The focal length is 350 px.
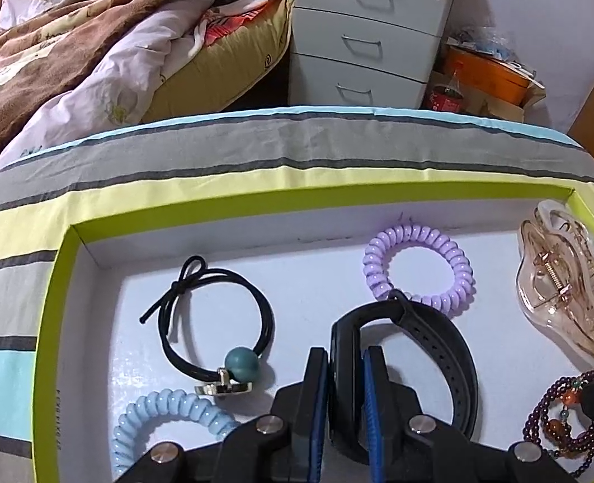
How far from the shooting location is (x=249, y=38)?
71.4 centimetres

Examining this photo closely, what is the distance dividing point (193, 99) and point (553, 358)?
70.1 centimetres

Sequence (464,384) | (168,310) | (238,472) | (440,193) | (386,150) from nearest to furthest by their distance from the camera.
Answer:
(238,472) → (464,384) → (168,310) → (440,193) → (386,150)

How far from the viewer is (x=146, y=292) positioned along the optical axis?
145 mm

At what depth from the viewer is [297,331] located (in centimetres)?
13.6

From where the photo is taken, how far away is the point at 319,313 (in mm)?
141

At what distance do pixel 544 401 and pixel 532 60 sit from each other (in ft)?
4.33

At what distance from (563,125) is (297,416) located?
1.51 metres

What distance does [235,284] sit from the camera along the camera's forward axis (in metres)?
0.15

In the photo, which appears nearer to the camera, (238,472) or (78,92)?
(238,472)

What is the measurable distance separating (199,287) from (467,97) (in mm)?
1057

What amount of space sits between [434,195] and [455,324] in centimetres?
6.2

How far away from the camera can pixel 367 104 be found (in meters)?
0.90

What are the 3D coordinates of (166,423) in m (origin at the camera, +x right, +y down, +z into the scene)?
(-0.051, 0.066, 0.110)

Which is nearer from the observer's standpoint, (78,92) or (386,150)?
(386,150)

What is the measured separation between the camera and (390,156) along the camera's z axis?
0.697ft

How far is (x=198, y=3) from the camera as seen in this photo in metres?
0.63

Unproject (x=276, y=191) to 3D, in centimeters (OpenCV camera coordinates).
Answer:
(-0.9, -2.0, 14.1)

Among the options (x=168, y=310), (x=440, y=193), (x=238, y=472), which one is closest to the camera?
(x=238, y=472)

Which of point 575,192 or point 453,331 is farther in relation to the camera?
point 575,192

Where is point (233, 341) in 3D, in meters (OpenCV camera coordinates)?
(-0.026, 0.039, 0.132)

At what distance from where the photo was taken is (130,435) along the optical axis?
0.10m

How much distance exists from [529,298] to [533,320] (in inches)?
0.46
